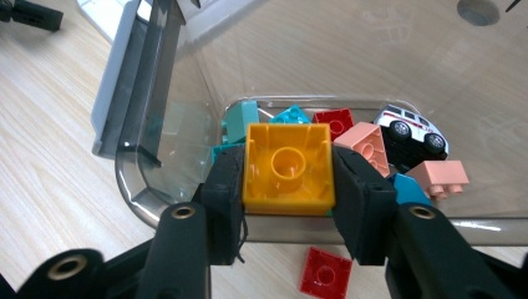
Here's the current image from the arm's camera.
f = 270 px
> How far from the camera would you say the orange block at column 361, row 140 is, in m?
0.21 metres.
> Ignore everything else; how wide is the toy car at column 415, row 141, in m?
0.04 metres.
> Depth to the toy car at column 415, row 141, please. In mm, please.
209 millimetres.
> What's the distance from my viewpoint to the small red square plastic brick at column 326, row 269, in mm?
198 millimetres.
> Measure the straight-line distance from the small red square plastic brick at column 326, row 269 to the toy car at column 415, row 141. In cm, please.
12 centimetres.
